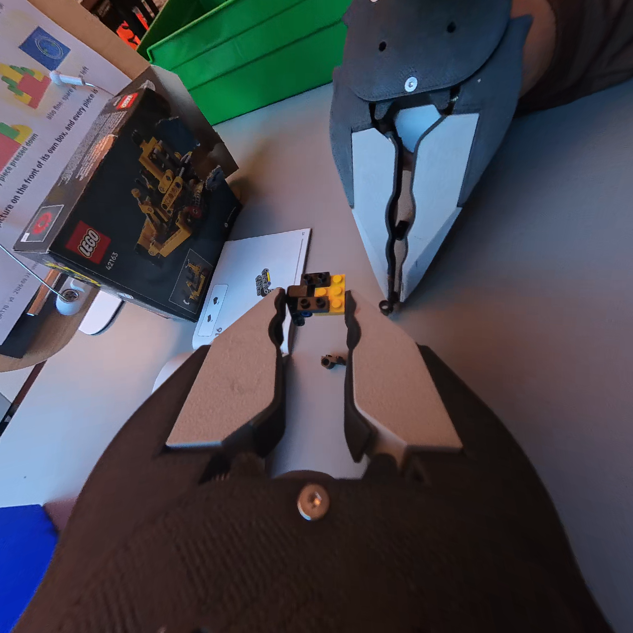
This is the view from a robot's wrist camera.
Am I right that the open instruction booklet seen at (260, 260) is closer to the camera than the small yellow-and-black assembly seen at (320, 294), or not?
no

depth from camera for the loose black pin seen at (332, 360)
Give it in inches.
7.2 inches

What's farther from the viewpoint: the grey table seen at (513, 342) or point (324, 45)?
point (324, 45)

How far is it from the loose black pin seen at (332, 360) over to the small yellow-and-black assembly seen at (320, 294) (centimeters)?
6.2 centimeters

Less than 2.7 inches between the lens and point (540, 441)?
no

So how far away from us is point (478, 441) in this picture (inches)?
2.5 inches

